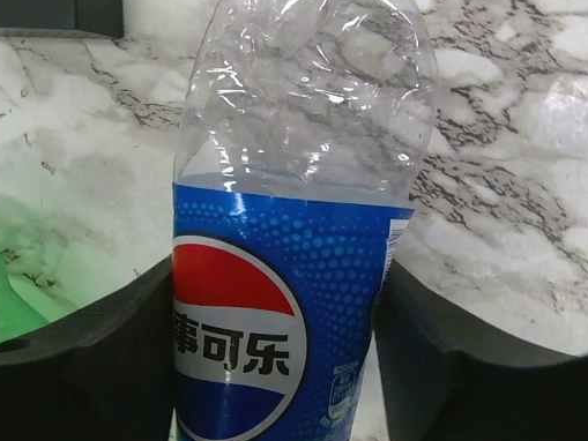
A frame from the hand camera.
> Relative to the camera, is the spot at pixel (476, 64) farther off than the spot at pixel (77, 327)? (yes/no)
yes
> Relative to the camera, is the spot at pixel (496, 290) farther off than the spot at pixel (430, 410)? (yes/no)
yes
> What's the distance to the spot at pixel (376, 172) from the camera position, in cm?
14.4
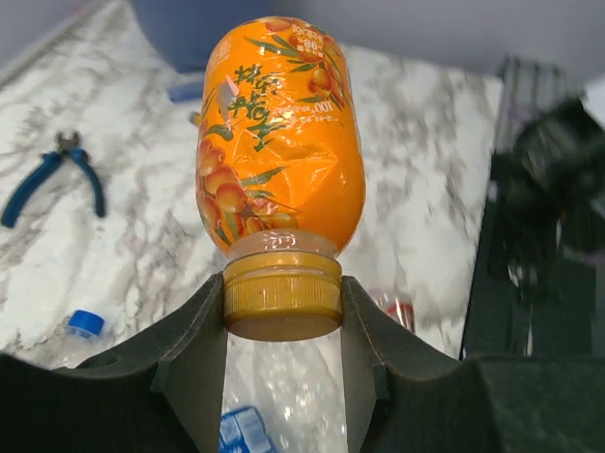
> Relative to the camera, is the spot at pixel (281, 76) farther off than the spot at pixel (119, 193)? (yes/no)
no
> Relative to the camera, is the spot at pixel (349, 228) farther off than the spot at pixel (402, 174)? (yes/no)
no
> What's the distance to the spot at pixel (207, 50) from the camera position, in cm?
59.7
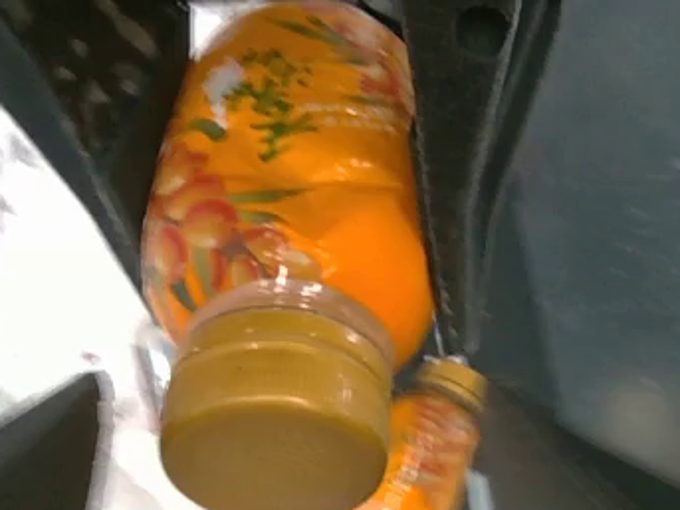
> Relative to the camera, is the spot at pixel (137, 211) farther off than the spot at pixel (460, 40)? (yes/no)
yes
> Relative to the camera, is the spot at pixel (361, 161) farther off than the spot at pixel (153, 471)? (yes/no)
no
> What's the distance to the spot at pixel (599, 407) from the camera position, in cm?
46.1
